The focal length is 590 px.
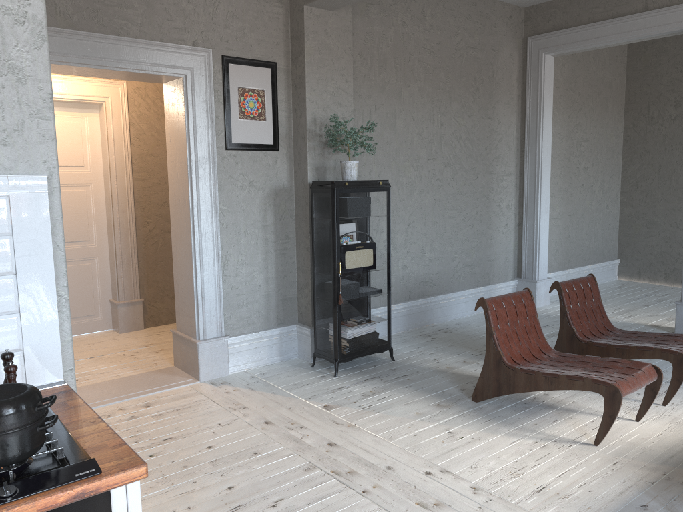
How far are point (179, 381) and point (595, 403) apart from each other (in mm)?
2926

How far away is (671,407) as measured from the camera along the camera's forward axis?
380 cm

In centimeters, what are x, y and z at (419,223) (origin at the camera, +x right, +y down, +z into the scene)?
(51, -32, 575)

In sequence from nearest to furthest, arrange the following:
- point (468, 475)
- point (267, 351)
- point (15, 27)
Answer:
point (15, 27)
point (468, 475)
point (267, 351)

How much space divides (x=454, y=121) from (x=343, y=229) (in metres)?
2.22

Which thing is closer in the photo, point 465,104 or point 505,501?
point 505,501

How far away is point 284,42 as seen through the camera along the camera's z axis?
4.59 m

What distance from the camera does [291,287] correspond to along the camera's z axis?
4852 millimetres

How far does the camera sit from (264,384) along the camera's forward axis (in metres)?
4.32

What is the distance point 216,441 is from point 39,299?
181cm

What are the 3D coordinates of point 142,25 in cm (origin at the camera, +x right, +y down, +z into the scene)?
(-148, -152, 389)

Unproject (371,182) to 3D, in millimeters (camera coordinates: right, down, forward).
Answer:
(32, -562, 4504)

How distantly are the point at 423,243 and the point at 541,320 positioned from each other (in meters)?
1.50

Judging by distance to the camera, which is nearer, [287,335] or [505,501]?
[505,501]

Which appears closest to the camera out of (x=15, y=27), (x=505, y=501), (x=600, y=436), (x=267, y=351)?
(x=15, y=27)

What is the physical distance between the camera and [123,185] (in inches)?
222

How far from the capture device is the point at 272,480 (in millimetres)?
2946

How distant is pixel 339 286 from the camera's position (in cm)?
438

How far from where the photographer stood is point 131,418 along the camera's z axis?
3.72 m

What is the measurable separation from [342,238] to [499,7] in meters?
3.47

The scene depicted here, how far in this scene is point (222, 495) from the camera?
2.81m

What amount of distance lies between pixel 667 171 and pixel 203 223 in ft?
20.5

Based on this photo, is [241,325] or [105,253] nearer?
[241,325]
